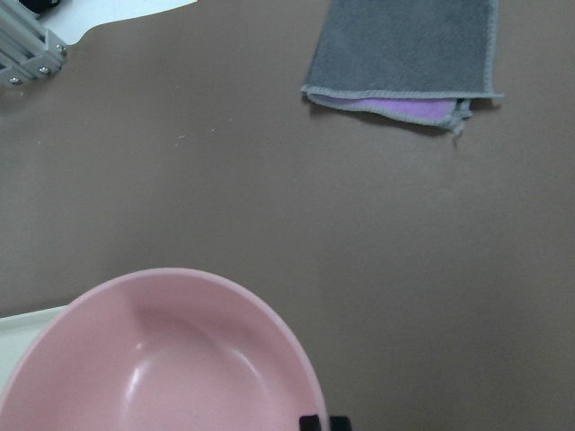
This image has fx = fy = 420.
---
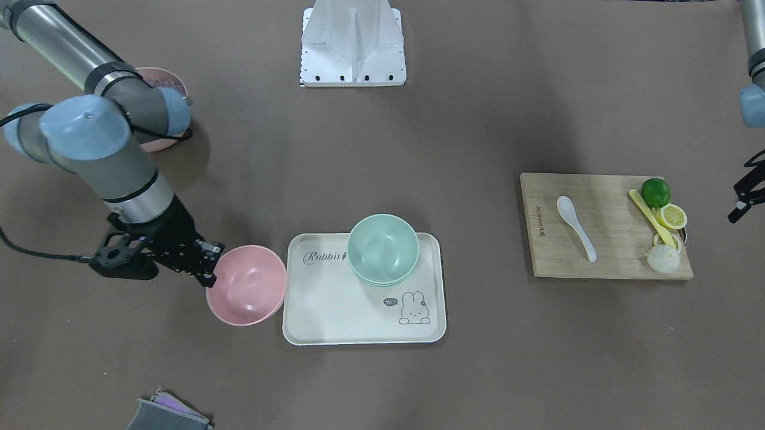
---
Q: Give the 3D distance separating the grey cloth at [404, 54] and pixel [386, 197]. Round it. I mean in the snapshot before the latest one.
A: 11cm.
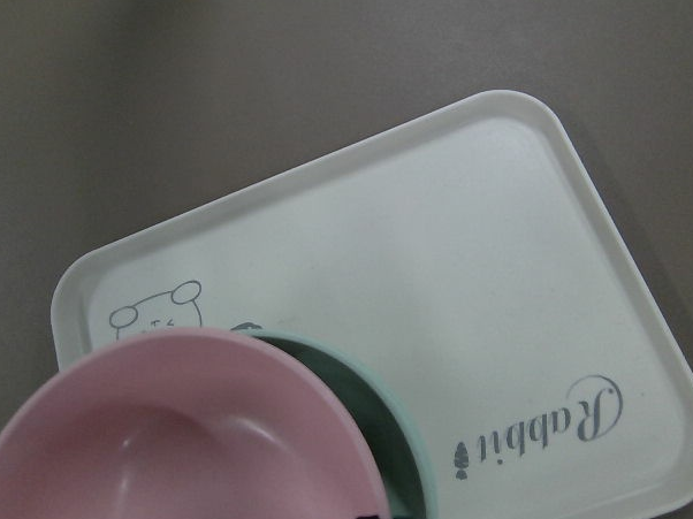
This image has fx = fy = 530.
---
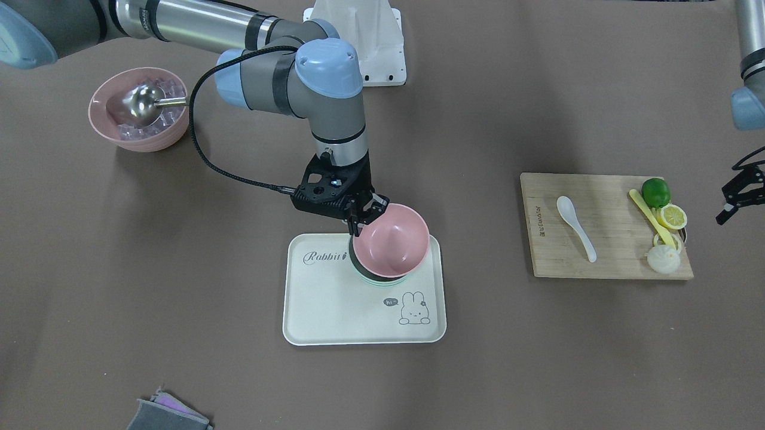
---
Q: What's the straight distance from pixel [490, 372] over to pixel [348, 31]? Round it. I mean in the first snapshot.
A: 26cm.
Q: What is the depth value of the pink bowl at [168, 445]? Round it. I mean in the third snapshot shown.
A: 21cm.
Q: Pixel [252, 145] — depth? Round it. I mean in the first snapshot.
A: 33cm.
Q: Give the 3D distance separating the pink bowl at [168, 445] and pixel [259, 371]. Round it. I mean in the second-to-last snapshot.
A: 5cm.
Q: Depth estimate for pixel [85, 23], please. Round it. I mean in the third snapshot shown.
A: 38cm.
